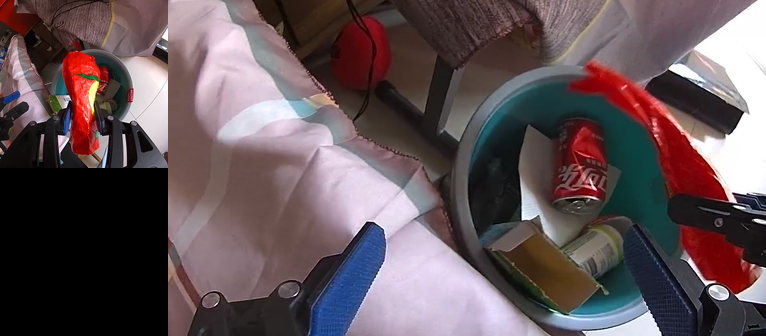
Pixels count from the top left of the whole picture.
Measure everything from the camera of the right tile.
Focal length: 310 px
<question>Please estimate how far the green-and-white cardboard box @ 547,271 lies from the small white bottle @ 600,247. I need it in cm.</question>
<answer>Roughly 14.5 cm</answer>
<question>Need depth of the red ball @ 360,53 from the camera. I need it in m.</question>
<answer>Roughly 0.577 m</answer>
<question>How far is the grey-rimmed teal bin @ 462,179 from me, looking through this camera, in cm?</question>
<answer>Roughly 22.2 cm</answer>
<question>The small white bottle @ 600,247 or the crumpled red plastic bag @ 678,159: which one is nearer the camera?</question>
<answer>The crumpled red plastic bag</answer>
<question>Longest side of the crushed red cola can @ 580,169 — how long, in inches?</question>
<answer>Roughly 4.0 in</answer>
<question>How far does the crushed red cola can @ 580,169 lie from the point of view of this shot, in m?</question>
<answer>Roughly 0.302 m</answer>
